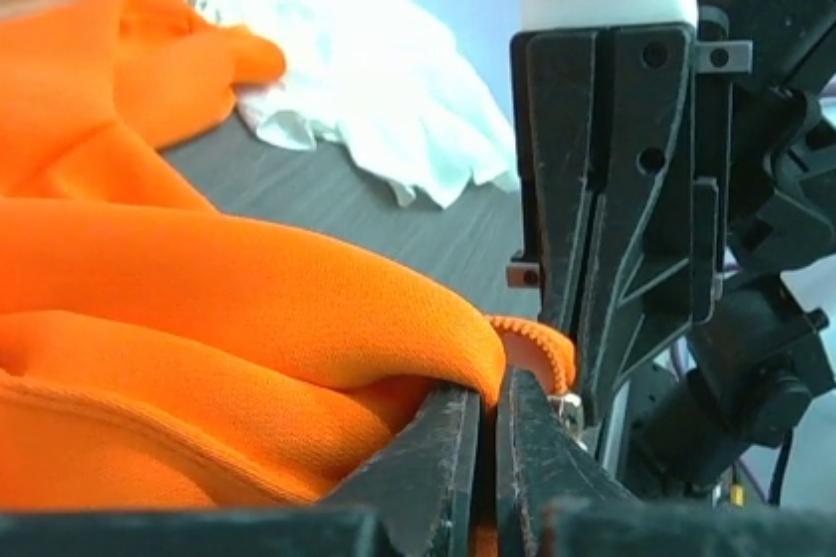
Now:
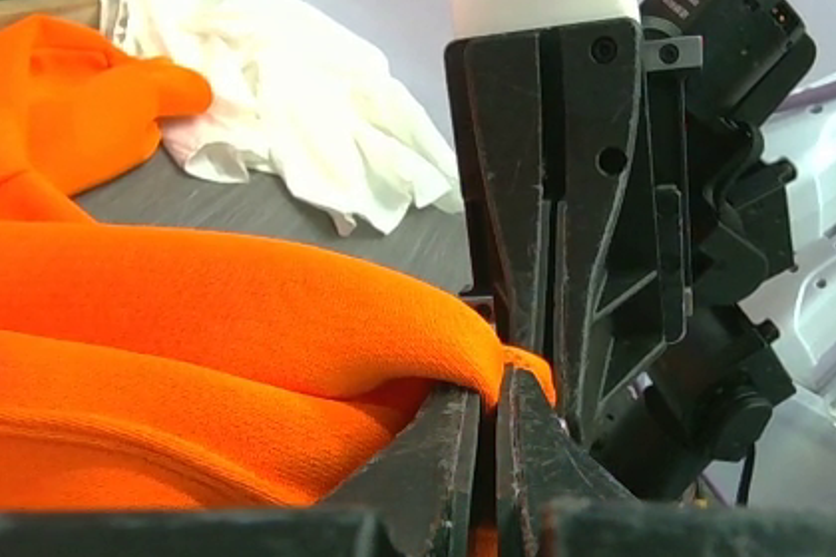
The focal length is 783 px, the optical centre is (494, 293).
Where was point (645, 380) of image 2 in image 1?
[688, 360]
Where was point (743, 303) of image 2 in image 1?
[795, 283]
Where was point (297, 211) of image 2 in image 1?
[359, 181]
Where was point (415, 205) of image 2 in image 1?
[473, 182]
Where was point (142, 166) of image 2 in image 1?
[217, 128]
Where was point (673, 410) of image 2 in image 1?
[713, 389]
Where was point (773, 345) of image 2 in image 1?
[821, 333]
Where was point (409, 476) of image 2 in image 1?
on the gripper
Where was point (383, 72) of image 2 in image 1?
[450, 49]
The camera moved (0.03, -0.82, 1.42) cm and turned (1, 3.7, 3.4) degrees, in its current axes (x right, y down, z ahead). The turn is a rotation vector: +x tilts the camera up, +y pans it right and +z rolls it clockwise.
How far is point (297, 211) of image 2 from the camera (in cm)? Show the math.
Same point in image 1: (359, 181)
Lens distortion: small
Without the rotation = (359, 181) rotated by (-1, -3.7, -3.4) degrees = (301, 203)
Shift in y = 203 − 211 = -8 px, too small to triangulate
Estimated depth ≈ 59.5 cm
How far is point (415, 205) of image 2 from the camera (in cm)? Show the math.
Same point in image 1: (473, 182)
Lens distortion: small
Without the rotation = (473, 182) rotated by (-1, -3.7, -3.4) degrees = (416, 198)
Shift in y = 198 − 205 = -7 px, too small to triangulate
Estimated depth ≈ 69.2 cm
